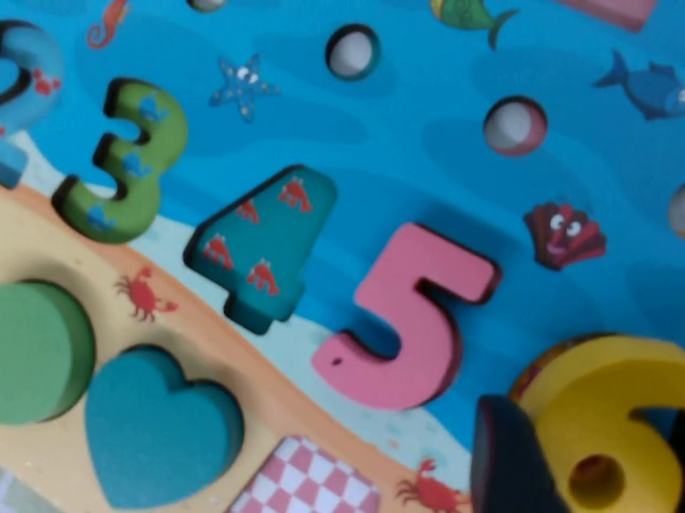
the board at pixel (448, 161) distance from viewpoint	14.4 cm
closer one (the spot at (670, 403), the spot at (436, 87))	the spot at (670, 403)
